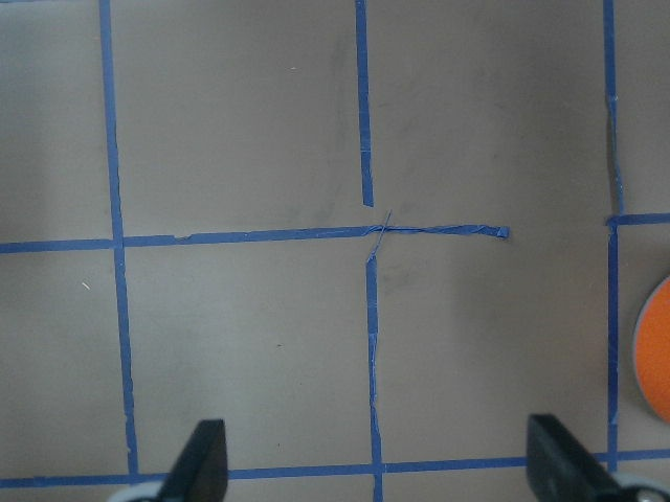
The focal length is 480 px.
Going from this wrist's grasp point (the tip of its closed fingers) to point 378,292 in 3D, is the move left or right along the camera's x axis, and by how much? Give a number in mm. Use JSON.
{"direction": "right", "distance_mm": 26}

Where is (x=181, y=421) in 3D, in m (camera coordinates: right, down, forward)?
(-0.161, 0.176, 0.487)

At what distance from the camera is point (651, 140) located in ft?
1.546

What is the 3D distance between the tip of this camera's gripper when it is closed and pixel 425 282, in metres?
0.328

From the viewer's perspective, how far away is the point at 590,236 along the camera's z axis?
0.477m

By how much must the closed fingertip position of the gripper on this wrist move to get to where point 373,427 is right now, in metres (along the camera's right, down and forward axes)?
(0.021, 0.121, 0.328)

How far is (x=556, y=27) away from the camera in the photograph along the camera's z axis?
0.464 m

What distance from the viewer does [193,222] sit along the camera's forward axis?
0.473 metres

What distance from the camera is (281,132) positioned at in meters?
0.468

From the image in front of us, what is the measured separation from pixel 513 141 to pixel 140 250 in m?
0.379

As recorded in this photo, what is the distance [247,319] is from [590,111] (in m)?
0.393

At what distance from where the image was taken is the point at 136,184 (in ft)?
1.542

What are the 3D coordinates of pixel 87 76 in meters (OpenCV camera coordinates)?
(-0.243, -0.164, 0.462)

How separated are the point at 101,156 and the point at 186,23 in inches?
5.98

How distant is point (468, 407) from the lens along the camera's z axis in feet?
1.598

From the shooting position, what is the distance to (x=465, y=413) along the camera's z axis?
487mm

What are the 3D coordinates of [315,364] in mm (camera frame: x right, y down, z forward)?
(-26, 117, 483)

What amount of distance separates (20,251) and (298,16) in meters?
0.355

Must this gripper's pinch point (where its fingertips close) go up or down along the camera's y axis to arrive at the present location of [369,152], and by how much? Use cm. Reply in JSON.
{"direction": "up", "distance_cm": 15.3}

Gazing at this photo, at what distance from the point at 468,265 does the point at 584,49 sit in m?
0.236

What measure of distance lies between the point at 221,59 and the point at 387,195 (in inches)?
8.12

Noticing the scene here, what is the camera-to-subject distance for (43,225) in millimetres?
472
